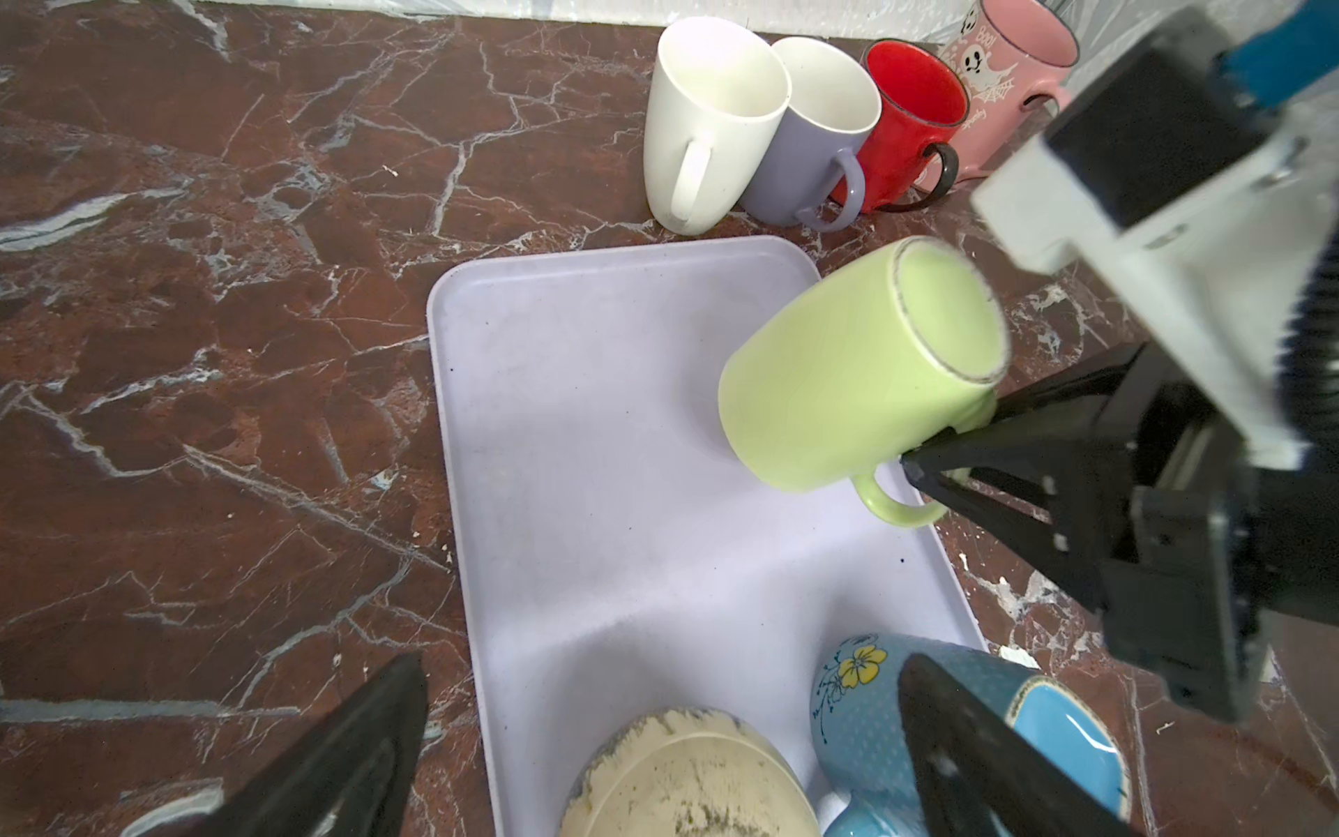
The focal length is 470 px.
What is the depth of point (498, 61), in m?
0.377
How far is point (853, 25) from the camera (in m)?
0.544
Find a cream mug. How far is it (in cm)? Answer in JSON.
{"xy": [718, 114], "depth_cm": 25.7}
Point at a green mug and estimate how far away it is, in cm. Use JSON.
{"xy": [876, 364], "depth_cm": 17.0}
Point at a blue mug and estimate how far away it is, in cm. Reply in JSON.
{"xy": [853, 702], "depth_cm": 22.0}
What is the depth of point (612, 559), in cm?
25.4
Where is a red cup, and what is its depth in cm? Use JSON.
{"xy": [923, 91], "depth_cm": 37.3}
